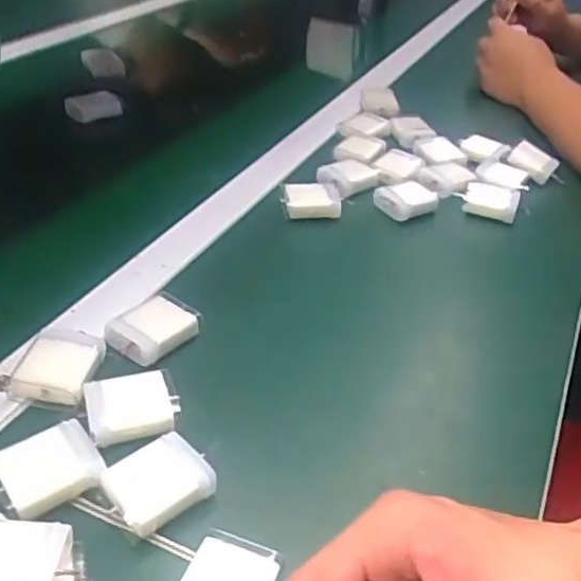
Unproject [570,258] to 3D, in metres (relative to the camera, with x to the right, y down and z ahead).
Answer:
(0.299, -0.034, 0.700)

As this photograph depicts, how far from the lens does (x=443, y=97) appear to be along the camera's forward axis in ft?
3.481

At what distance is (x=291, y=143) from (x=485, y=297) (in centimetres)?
27.0

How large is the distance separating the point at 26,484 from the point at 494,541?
23.3 centimetres

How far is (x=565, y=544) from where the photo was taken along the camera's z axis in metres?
0.254

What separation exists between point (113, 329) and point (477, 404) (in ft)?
1.627

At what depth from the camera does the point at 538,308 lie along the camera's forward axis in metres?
0.737

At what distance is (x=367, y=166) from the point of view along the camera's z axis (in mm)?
659

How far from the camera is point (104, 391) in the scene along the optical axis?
0.400m

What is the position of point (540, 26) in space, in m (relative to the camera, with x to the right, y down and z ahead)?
(0.341, -0.360, 0.901)

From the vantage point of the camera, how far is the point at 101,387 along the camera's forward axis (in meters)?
0.401

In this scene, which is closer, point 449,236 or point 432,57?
point 449,236

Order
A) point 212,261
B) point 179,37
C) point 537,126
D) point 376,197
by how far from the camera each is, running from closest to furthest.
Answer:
point 212,261
point 376,197
point 537,126
point 179,37

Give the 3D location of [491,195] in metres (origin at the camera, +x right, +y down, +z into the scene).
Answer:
(0.195, -0.092, 0.641)

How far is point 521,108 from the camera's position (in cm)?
84.4

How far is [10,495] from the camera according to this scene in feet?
1.135

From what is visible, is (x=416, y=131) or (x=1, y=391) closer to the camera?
(x=1, y=391)

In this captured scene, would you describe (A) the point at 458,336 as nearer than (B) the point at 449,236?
No

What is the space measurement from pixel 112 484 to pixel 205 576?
74 mm

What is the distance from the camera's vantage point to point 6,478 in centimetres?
35.3

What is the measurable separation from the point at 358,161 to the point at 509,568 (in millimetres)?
493

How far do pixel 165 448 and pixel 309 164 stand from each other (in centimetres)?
38.1

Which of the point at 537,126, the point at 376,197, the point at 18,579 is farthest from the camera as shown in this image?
the point at 537,126
